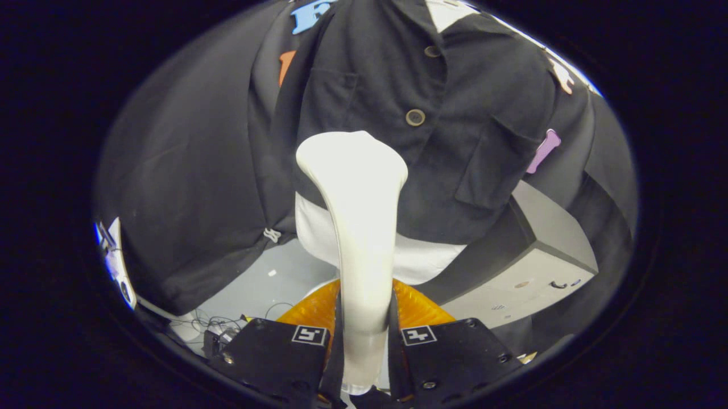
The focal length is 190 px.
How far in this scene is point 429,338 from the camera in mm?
60

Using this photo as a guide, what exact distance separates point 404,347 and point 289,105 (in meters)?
0.35

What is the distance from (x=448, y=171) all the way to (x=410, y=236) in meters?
0.14

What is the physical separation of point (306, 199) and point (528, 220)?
37.6 cm

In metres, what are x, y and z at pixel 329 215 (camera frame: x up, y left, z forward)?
(-0.006, 0.069, 0.318)

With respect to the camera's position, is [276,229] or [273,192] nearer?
[273,192]

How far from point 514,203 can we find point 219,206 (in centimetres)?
124.4

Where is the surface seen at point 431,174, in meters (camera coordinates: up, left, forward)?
(0.060, -0.086, 0.242)

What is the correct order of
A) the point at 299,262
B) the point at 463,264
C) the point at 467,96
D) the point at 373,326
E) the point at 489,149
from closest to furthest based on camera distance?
the point at 373,326
the point at 467,96
the point at 489,149
the point at 463,264
the point at 299,262

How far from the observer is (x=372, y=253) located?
11.5 cm

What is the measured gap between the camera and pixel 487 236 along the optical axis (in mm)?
288

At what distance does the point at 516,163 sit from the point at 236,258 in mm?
1525

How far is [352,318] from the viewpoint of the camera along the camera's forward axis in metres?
0.10

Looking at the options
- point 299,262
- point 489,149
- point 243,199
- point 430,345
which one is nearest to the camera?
point 430,345

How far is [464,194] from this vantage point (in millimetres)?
245

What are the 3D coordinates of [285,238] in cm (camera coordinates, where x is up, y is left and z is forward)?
(-23.6, 65.3, 134.7)

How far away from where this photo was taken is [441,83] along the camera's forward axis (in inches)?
6.40

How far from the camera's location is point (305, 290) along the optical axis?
1.05m

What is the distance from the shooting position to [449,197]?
0.835 feet

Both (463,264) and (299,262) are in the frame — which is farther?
(299,262)

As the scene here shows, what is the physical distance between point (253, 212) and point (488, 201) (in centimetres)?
123.7

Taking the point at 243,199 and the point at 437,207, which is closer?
the point at 437,207

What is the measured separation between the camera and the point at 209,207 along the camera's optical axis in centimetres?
74.8
